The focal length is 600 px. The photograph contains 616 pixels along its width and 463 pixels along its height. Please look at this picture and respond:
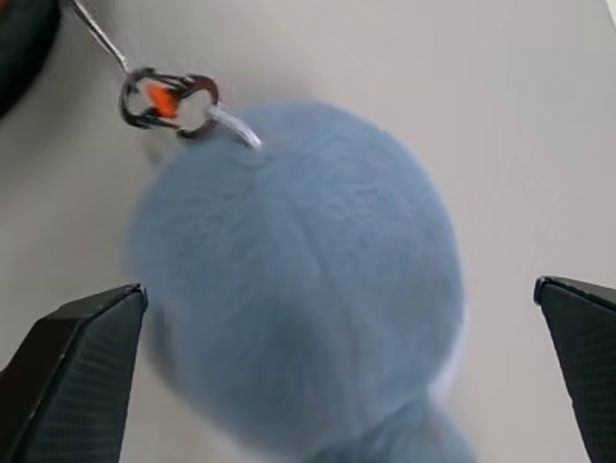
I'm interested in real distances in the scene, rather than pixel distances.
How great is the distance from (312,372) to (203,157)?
0.162 feet

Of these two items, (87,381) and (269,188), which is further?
(269,188)

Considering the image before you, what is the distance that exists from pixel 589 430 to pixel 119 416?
7.3cm

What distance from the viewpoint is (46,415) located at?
0.209ft

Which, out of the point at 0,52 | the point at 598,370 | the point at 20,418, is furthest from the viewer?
the point at 0,52

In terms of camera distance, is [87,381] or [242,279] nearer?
[87,381]

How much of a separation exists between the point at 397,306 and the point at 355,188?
0.025 m

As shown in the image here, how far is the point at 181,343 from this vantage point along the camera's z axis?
111 millimetres

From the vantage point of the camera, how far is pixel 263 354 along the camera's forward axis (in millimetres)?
108

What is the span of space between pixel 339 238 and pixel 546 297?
0.039m

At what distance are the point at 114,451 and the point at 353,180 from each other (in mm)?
67

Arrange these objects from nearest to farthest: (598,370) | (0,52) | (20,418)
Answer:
(20,418)
(598,370)
(0,52)

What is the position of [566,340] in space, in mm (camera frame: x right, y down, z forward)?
(43, 18, 102)

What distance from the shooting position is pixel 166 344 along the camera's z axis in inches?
4.45

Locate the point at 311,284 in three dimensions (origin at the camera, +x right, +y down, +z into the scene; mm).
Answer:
(0, 10, 110)

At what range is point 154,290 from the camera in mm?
115

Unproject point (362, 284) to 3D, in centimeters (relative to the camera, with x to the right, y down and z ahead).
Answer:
(1.0, 1.0, 11.5)

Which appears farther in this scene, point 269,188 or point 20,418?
point 269,188

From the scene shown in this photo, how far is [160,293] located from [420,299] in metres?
0.051

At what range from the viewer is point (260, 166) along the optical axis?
118 mm

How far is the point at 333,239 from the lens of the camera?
114 millimetres

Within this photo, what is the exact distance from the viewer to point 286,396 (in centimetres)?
10.8

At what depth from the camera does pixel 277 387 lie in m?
0.108
